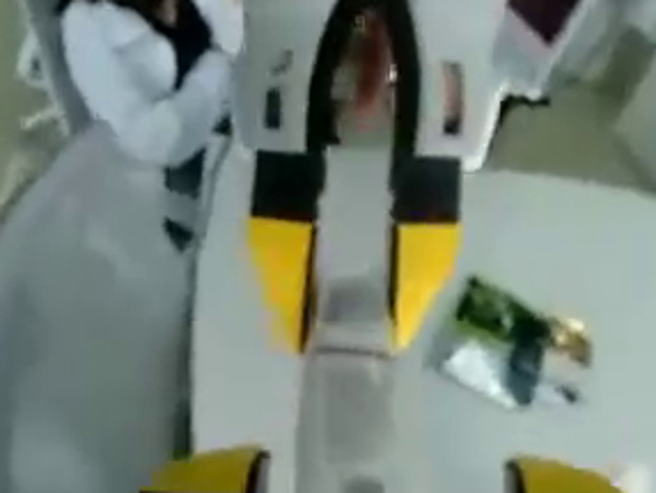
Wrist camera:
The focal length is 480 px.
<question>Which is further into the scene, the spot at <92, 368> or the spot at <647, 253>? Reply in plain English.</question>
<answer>From the camera's viewpoint, the farther of the spot at <92, 368> and the spot at <647, 253> is the spot at <647, 253>.</answer>
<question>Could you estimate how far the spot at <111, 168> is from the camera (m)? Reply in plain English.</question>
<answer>The distance between the lens and the spot at <111, 168> is 0.35 metres.</answer>
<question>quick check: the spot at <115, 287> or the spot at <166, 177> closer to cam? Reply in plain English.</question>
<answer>Out of the spot at <115, 287> and the spot at <166, 177>, closest to the camera is the spot at <115, 287>.</answer>
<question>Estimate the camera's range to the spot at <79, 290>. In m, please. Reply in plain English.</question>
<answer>The distance between the lens and the spot at <79, 290> is 0.32 metres.</answer>
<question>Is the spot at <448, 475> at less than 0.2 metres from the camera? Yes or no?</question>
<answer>No</answer>
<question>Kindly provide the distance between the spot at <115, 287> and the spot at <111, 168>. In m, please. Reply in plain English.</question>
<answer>Going straight from the spot at <115, 287> to the spot at <111, 168> covers 0.09 metres.</answer>
